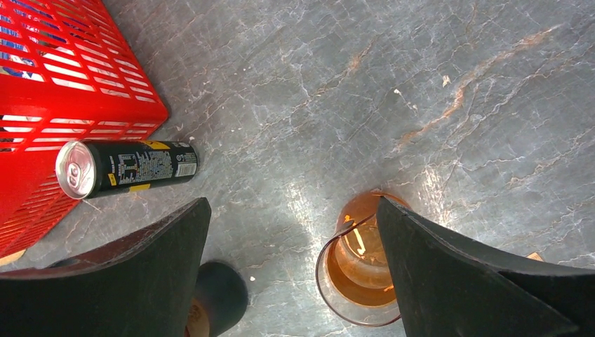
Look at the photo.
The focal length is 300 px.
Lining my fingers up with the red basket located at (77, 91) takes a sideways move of 7.9 in left.
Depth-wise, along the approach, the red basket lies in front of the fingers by 6.0 in.
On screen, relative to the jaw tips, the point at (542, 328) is lower.
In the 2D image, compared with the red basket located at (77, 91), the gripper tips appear lower.
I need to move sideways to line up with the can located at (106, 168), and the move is 6.9 in left.
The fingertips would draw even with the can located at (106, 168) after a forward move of 3.9 in.
